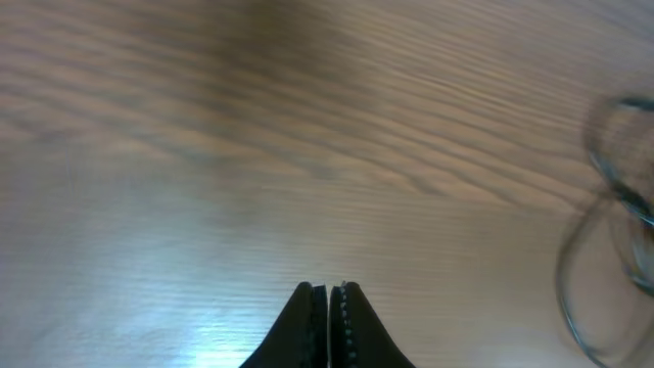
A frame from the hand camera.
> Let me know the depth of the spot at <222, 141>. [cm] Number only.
21.4
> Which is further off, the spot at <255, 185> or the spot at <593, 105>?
spot at <593, 105>
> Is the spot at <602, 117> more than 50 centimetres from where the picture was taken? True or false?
False.
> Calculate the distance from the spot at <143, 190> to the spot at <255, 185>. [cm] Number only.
6.7
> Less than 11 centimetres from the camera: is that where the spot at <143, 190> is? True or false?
False.
